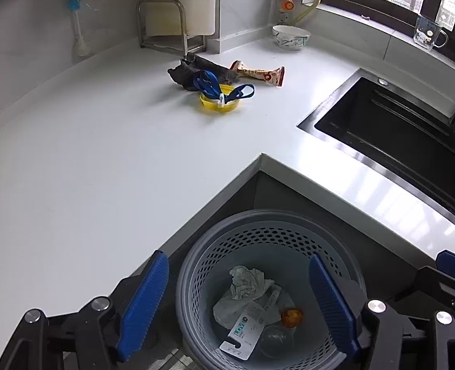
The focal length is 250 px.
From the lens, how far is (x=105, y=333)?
6.3cm

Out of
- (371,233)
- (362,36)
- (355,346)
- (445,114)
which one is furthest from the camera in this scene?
(362,36)

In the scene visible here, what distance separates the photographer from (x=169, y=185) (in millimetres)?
326

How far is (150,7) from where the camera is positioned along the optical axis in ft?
1.845

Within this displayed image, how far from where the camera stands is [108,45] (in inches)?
23.72

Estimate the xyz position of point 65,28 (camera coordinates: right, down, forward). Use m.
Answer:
(-0.432, -0.413, 0.465)

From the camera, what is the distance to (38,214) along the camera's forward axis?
0.945 feet

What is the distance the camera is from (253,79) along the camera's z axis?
523 mm

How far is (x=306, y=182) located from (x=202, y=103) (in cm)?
23.2

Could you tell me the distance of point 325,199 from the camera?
0.337 meters

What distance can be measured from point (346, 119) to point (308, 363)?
2.017ft

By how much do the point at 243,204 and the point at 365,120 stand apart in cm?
50.4

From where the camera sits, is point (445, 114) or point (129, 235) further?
point (445, 114)

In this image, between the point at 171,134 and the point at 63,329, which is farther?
the point at 171,134

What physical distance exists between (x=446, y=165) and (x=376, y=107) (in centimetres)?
28.1

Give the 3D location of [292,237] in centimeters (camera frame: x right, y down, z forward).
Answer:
(11.0, 8.7, 40.7)

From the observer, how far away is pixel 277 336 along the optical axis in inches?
17.43
